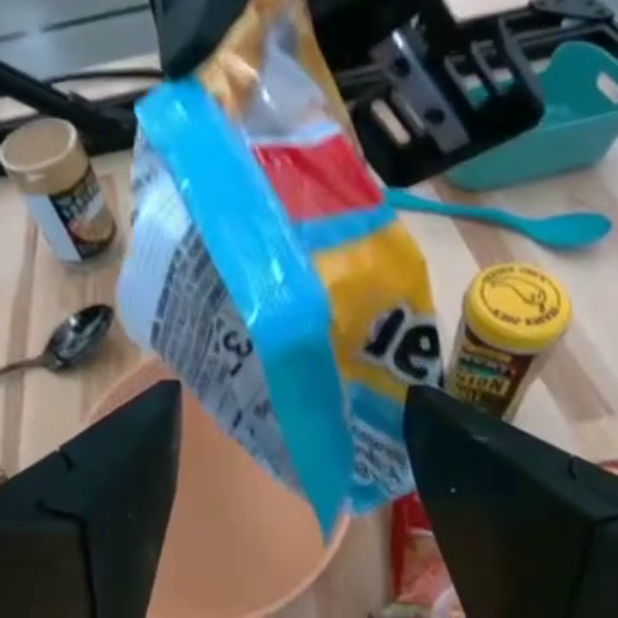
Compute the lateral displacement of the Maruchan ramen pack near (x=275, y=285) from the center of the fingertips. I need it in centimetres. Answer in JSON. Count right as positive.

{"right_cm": -0.6}

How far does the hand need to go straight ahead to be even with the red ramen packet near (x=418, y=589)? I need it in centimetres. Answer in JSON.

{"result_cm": 10.7}

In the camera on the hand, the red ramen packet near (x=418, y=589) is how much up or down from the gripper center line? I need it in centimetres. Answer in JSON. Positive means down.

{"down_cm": 16.4}

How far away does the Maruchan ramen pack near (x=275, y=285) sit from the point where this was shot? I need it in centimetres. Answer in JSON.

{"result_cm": 8.0}

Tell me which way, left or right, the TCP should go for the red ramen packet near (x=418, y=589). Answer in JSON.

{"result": "right"}

